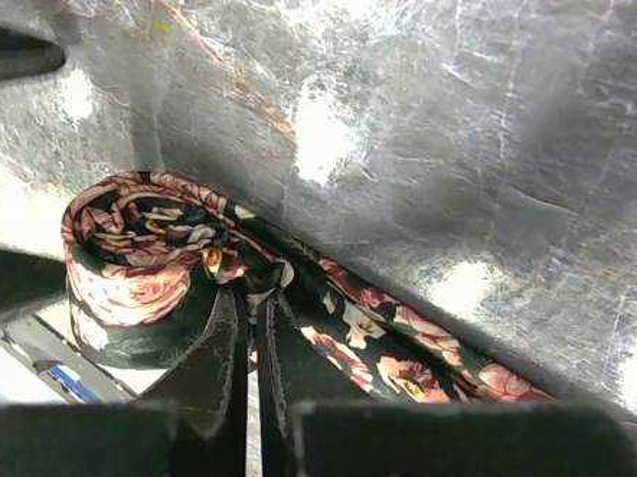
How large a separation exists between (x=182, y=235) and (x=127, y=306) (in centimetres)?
2.1

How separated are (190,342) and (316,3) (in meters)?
0.091

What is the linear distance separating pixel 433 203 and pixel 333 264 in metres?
0.035

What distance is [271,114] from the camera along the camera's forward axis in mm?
117

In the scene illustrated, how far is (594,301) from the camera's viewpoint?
107mm

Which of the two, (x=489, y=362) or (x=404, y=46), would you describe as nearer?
(x=404, y=46)

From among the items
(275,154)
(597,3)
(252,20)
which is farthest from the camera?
(275,154)

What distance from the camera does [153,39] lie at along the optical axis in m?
0.120

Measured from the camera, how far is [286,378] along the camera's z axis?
86 millimetres

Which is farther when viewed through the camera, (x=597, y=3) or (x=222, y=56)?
(x=222, y=56)

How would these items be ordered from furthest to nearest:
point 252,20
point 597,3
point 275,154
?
point 275,154, point 252,20, point 597,3

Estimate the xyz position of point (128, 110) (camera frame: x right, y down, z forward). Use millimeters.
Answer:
(-49, -34, 142)

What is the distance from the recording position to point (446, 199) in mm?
108

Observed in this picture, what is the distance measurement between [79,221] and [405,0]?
9.1 centimetres

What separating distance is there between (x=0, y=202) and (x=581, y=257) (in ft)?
0.754

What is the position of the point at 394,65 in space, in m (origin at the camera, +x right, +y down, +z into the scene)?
(0.013, -0.029, 0.095)

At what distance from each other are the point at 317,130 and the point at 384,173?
0.052ft

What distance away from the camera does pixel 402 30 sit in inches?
3.55

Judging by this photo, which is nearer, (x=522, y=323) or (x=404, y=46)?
(x=404, y=46)

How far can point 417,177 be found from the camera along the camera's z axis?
0.108 m

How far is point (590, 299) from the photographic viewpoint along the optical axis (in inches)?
4.20

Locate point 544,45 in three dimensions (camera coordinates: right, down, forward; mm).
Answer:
(32, -27, 81)

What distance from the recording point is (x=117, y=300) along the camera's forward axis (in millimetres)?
128
